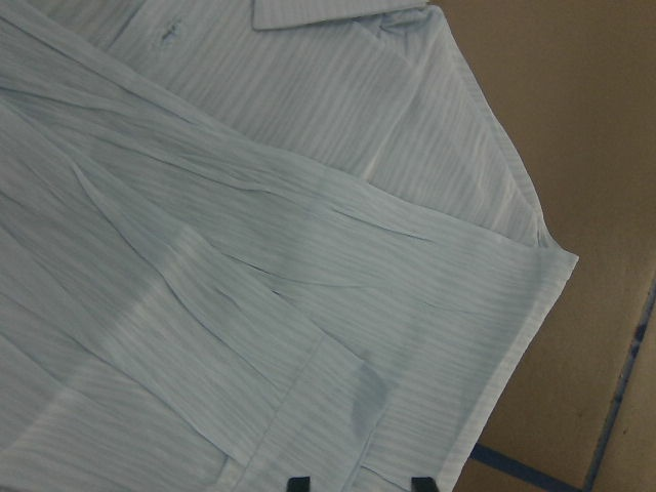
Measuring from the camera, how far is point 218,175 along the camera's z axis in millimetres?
217

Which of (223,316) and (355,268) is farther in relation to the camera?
(355,268)

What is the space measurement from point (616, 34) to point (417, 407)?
308 mm

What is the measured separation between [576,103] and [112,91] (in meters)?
0.30

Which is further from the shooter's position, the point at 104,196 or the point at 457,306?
the point at 457,306

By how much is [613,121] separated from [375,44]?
0.682 feet

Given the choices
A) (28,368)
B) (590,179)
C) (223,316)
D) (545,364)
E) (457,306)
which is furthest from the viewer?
(590,179)

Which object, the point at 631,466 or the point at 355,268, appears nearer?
the point at 355,268

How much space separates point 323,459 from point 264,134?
0.16 meters

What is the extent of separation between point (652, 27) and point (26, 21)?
42.2 centimetres

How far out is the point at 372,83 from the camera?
0.831 ft

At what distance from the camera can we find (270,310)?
0.23 meters

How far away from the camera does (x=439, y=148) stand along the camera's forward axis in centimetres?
27.4

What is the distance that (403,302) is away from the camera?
0.26 m

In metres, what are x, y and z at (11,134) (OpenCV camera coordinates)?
(-0.121, -0.044, 0.181)

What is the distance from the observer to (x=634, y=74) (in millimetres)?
360

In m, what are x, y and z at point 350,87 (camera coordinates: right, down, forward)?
(0.011, -0.084, 0.248)

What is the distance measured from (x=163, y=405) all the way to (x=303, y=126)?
0.14 metres

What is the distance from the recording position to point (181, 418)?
0.673 feet

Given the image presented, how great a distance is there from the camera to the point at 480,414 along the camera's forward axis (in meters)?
0.28

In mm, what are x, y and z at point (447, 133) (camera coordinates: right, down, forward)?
(69, -67, 276)

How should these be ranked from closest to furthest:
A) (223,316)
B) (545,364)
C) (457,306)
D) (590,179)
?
(223,316) → (457,306) → (545,364) → (590,179)

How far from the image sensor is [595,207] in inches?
13.33
